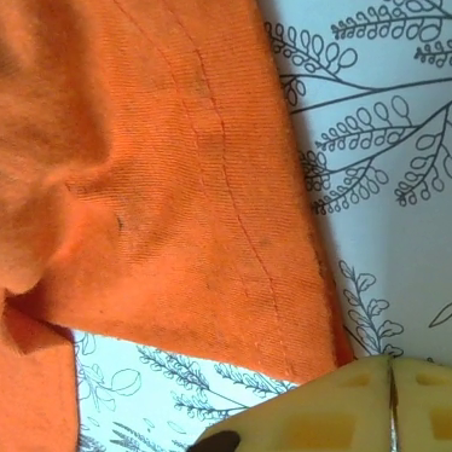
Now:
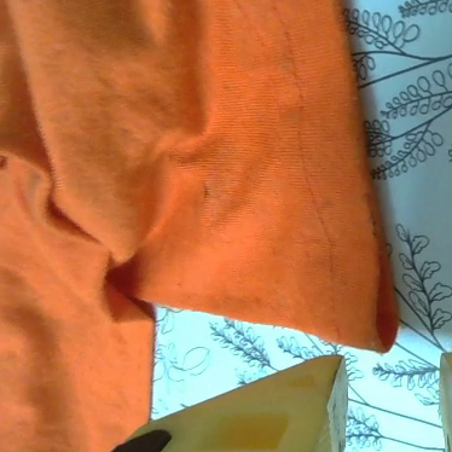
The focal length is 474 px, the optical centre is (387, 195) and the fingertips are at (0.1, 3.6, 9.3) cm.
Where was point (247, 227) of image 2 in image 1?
[173, 260]
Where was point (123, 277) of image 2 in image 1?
[29, 301]
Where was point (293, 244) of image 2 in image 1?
[228, 281]
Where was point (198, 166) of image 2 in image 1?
[106, 196]
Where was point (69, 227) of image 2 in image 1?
out of view
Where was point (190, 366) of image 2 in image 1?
[119, 387]
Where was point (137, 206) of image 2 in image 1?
[32, 242]
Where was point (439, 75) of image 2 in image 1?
[381, 108]
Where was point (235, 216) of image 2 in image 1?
[158, 249]
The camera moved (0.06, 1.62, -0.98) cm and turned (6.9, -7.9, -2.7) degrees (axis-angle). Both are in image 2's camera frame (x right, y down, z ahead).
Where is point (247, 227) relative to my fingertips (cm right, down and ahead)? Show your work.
In image 1: (173, 260)
Lens distortion: small
With the camera's turn undone = (173, 260) rotated by (-6.9, 7.9, 2.7) degrees = (240, 306)
Disparity in y = 306 - 227 = 79 px
Pixels from centre = 306 - 195 = 111 px
Depth = (focal length * move down - pixels from centre * move ahead) / disparity = (474 * 1.62 - 111 * (-0.98)) / 79 = (767.88 - (-108.78)) / 79 = 876.66 / 79 = 11.1 cm
Right of the camera = (x - centre x) * depth / focal length = (247 - 387) * 11.1 / 474 = -3.3 cm
Down from the camera = (y - centre y) * depth / focal length = (227 - 195) * 11.1 / 474 = 0.7 cm
Offset = (right, down, depth) - fingertips = (-3.3, 0.7, 11.1) - (0.1, 3.6, 9.3) = (-3.4, -2.9, 1.8) cm
Is that point where the fingertips would close? no
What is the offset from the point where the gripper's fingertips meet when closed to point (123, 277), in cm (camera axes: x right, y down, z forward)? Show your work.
In image 1: (29, 301)
Lens distortion: small
With the camera's turn undone = (29, 301) rotated by (-6.9, 7.9, 2.7) degrees = (108, 336)
Disparity in y = 336 - 277 = 59 px
Pixels from centre = 336 - 195 = 141 px
Depth = (focal length * move down - pixels from centre * move ahead) / disparity = (474 * 1.62 - 141 * (-0.98)) / 59 = (767.88 - (-138.18)) / 59 = 906.06 / 59 = 15.4 cm
Right of the camera = (x - centre x) * depth / focal length = (123 - 387) * 15.4 / 474 = -8.6 cm
Down from the camera = (y - centre y) * depth / focal length = (277 - 195) * 15.4 / 474 = 2.7 cm
Offset = (right, down, depth) - fingertips = (-8.6, 2.7, 15.4) - (0.1, 3.6, 9.3) = (-8.7, -0.9, 6.1) cm
Is that point where the fingertips would close? no
